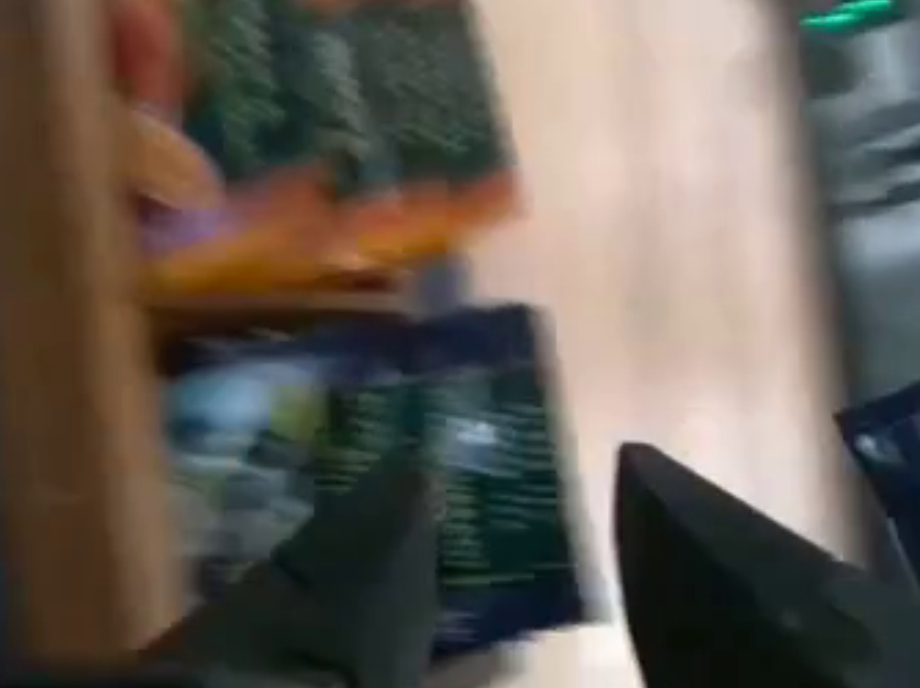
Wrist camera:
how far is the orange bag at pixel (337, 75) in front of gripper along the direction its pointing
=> 9.7 centimeters from the fingertips.
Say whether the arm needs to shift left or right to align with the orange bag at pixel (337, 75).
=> Hmm, left.
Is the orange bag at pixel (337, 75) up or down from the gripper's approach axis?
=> The gripper should go up.
